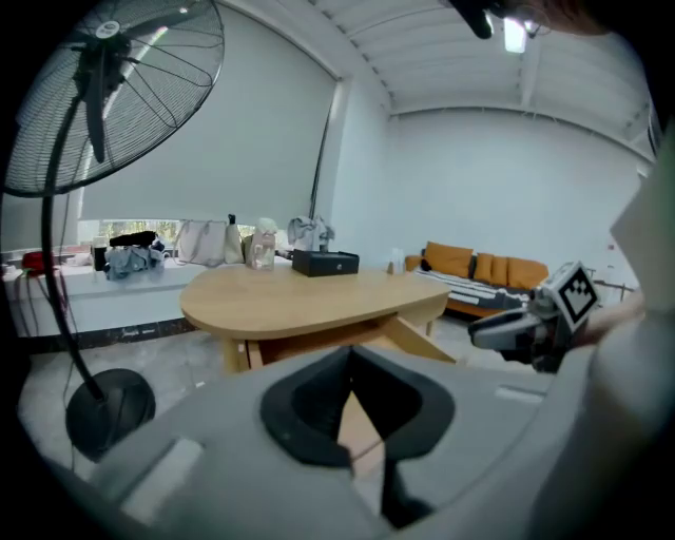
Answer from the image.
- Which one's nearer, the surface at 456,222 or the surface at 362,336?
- the surface at 362,336
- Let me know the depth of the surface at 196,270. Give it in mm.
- ~661 mm
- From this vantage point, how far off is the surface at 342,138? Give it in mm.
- ~1245 mm
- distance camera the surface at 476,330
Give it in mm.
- ~201 mm
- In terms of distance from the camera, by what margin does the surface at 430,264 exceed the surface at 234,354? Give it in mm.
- ~1379 mm
